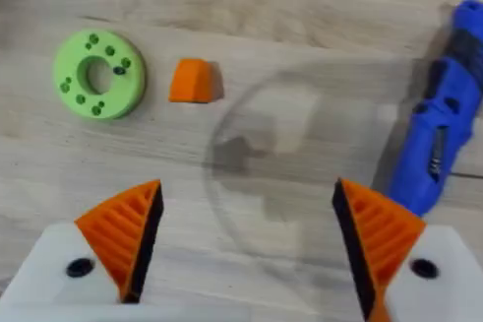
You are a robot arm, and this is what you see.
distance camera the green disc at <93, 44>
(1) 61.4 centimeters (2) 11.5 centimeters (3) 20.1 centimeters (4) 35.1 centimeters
(4) 35.1 centimeters
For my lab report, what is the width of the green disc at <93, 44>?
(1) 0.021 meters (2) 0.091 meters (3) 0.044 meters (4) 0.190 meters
(2) 0.091 meters
